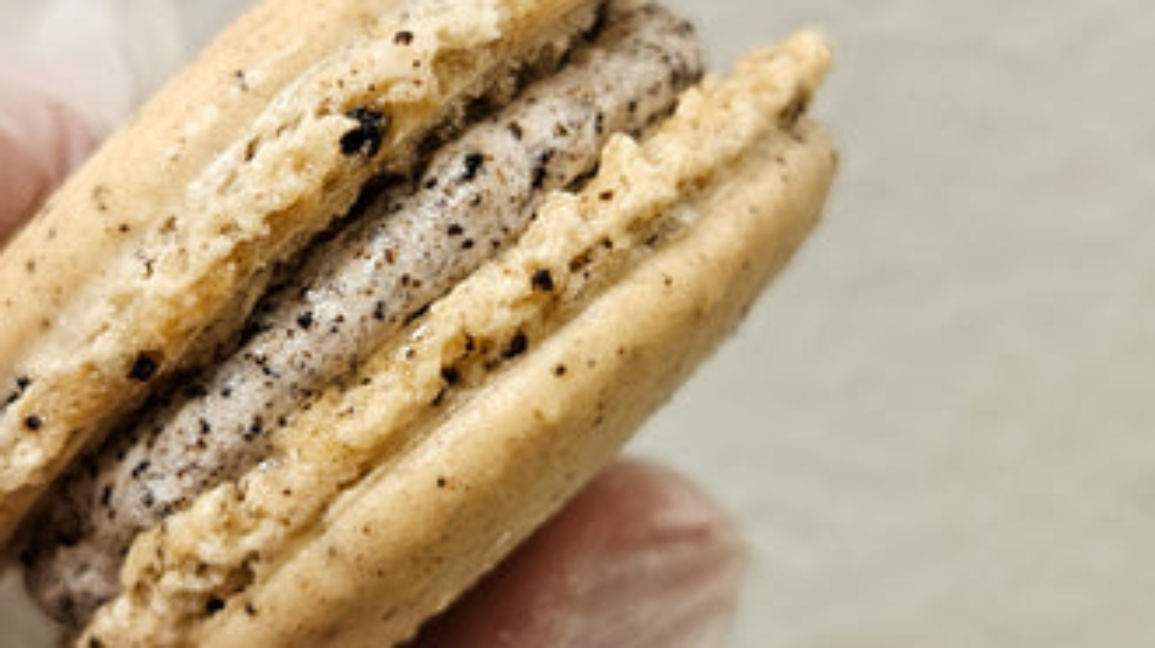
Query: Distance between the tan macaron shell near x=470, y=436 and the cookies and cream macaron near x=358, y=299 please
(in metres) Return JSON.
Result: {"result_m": 0.009}
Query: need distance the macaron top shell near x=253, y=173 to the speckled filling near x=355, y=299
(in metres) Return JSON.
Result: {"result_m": 0.007}
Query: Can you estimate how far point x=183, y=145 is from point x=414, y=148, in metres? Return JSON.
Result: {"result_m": 0.011}
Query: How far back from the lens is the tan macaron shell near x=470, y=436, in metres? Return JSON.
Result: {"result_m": 0.132}
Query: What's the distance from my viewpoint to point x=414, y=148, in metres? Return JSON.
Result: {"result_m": 0.137}
